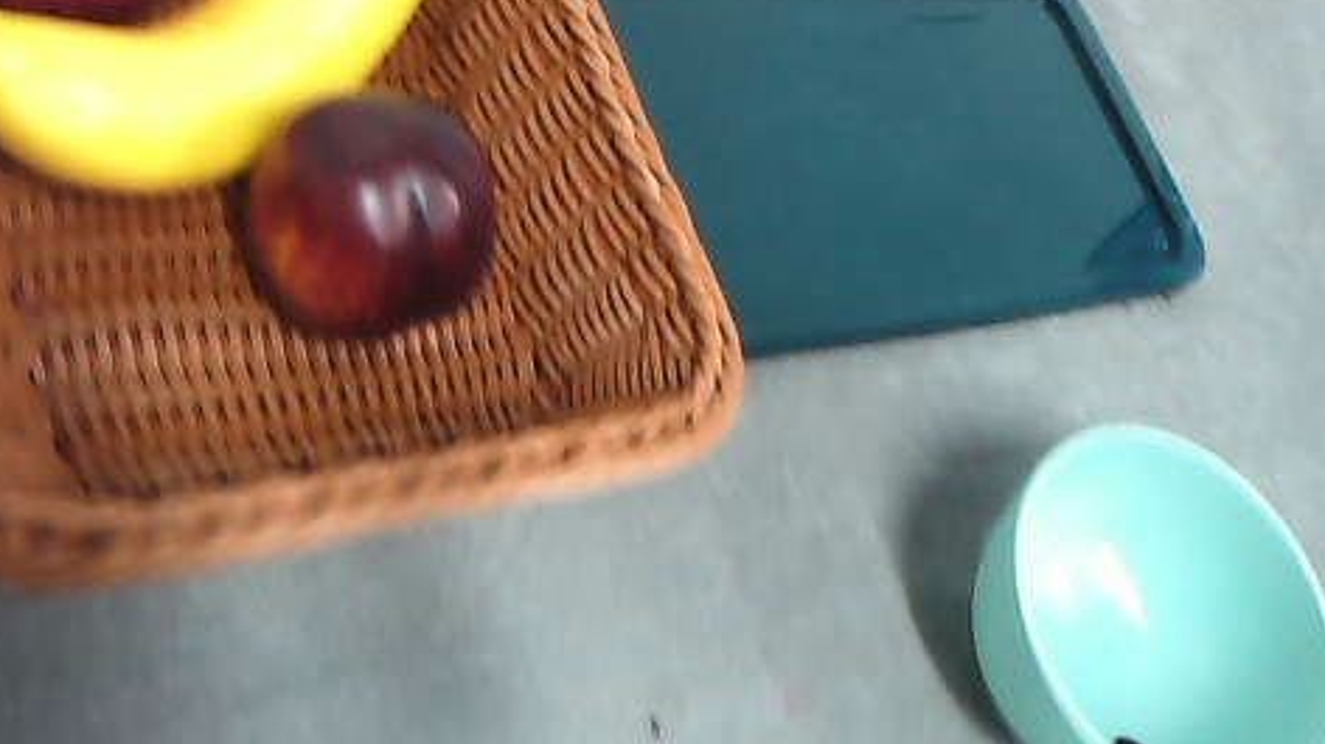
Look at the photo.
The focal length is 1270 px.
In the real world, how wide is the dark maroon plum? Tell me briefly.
Approximately 66 millimeters.
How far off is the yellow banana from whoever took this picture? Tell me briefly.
326 millimeters.
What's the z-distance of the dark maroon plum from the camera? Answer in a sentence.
The camera is 305 millimeters from the dark maroon plum.
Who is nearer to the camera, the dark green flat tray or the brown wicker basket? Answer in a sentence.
That would be the brown wicker basket.
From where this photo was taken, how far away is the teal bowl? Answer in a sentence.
The camera is 449 millimeters from the teal bowl.
